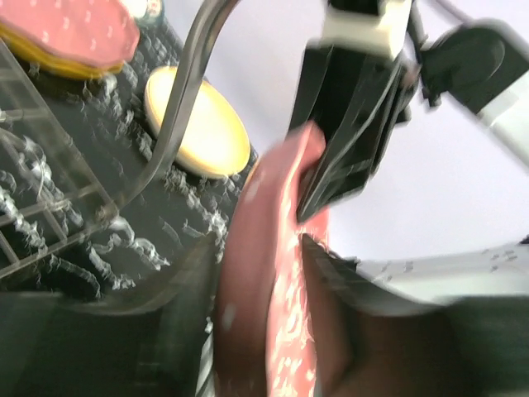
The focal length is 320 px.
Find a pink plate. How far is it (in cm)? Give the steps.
Position in the image: (94, 33)
Endpoints: (20, 34), (139, 34)
Apparent size = 139 - 20 = 119 px
Actual size: about 14.6 cm
Depth = focal length * actual size / apparent size = 320 * 14.6 / 119 = 39.3 cm
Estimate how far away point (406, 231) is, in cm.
70.2
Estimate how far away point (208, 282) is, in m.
0.109
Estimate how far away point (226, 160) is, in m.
0.544
